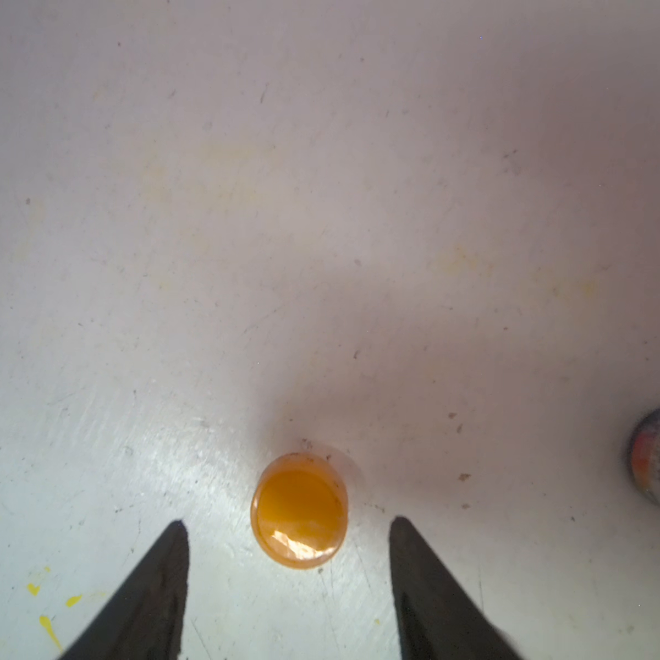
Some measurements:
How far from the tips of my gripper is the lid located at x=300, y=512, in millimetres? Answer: 26 millimetres
